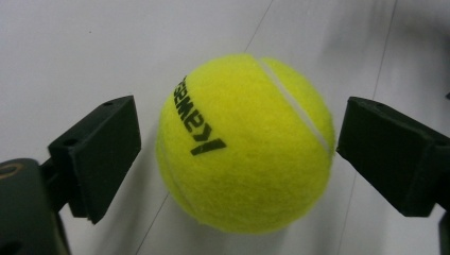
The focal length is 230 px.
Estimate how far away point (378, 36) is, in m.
0.180
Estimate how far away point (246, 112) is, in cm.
6.1
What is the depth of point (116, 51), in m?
0.128
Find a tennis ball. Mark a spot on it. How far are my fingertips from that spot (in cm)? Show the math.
Where the fingertips would meet: pixel (235, 117), depth ≈ 10.8 cm
Tennis ball: pixel (245, 138), depth ≈ 5.9 cm
Ahead = object depth - fingertip depth = 5.9 - 10.8 = -4.9 cm
Right of the fingertips ≈ 0.1 cm
Down from the fingertips ≈ 0.7 cm
Straight-line distance = √(ahead² + right² + down²) = √((-4.9)² + 0.1² + 0.7²) = 5.0 cm
